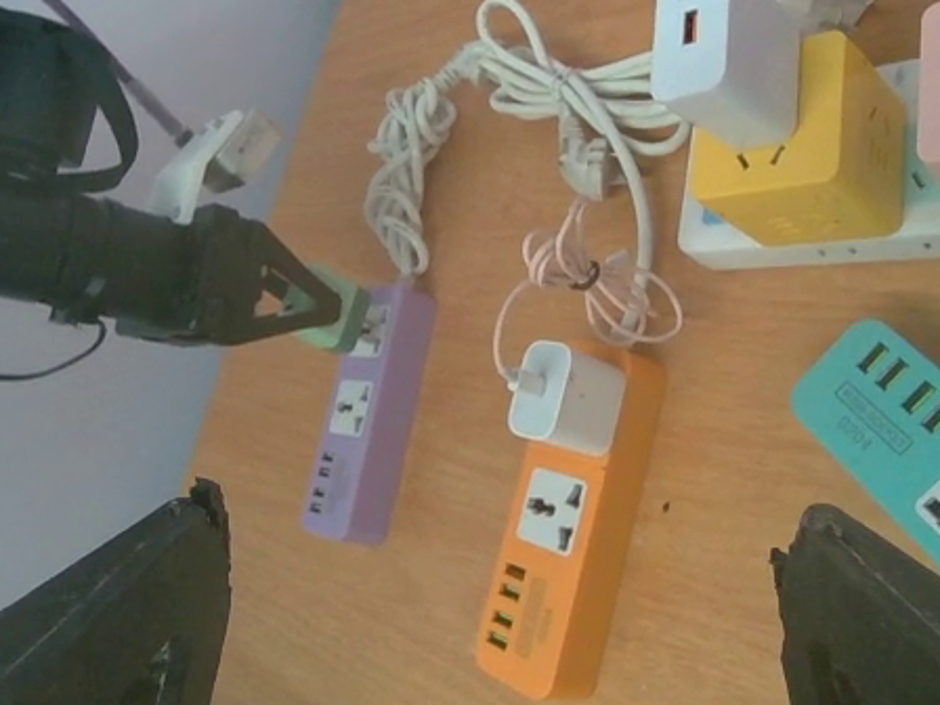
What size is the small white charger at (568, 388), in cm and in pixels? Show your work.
True span ≈ 4.2 cm
Endpoints: (555, 446), (578, 350)
Span in the image = sqrt((578 - 555)^2 + (446 - 350)^2) = 99 px
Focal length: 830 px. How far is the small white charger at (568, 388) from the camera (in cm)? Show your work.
Distance = focal length * true span / span in the image = 830 * 4.2 / 99 = 35.2 cm
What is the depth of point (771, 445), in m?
0.351
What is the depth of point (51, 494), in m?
0.671
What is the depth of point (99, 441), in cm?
69.7
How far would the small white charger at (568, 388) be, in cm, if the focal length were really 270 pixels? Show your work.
Distance = focal length * true span / span in the image = 270 * 4.2 / 99 = 11.5 cm
